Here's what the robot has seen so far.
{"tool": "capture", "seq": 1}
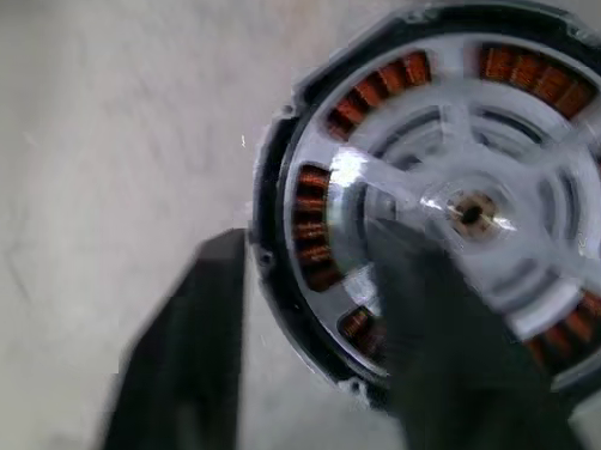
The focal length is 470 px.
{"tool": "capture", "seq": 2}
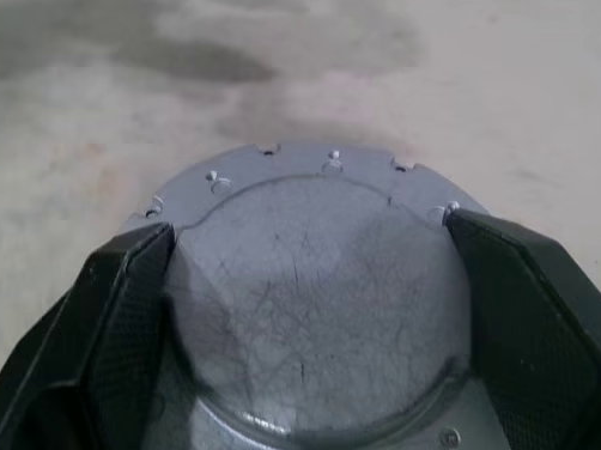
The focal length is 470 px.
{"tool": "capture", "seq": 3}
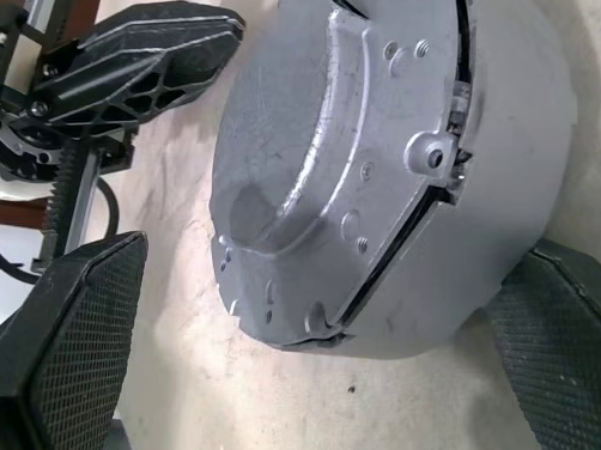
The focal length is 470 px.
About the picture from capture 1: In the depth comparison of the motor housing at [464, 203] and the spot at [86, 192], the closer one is the motor housing at [464, 203].
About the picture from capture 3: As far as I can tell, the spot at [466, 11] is 3 in from the camera.
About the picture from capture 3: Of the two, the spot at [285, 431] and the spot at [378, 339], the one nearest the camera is the spot at [378, 339].
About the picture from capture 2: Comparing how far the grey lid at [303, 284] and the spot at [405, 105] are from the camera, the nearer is the grey lid at [303, 284].
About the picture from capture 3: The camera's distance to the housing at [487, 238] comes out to 3 in.
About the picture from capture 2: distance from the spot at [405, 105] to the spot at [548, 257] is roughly 5 in
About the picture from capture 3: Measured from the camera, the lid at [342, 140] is 3 in away.
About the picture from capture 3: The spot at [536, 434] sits 3 in from the camera.
